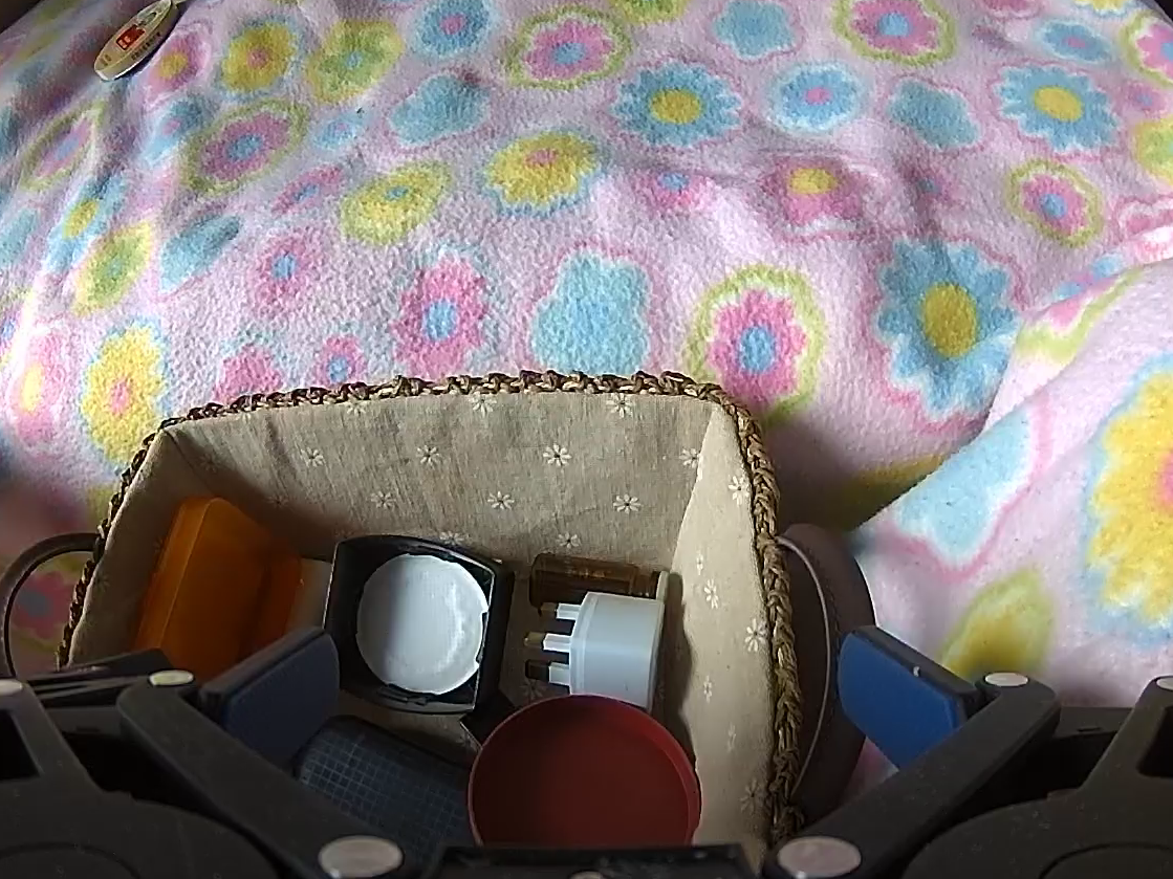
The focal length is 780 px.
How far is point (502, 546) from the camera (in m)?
0.307
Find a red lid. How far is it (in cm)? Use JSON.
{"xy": [576, 768], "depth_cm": 24.9}
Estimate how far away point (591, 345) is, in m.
0.281
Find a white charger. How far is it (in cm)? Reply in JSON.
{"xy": [611, 650], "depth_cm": 25.3}
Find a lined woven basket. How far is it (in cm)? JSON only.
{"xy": [652, 470], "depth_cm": 26.8}
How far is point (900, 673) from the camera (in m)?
0.100
